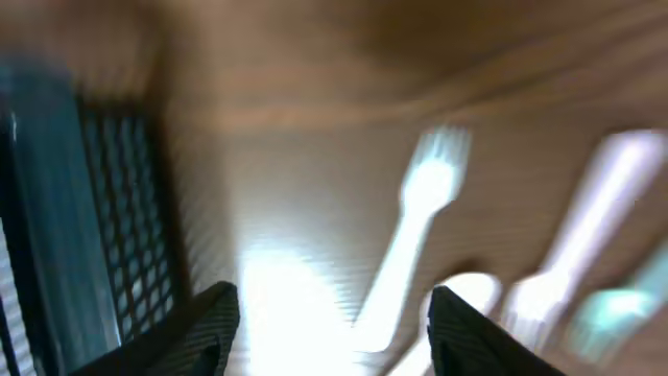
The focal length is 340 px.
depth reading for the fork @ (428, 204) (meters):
0.227
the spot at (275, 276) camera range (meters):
0.239
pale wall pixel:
not found
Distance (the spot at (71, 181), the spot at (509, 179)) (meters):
0.294
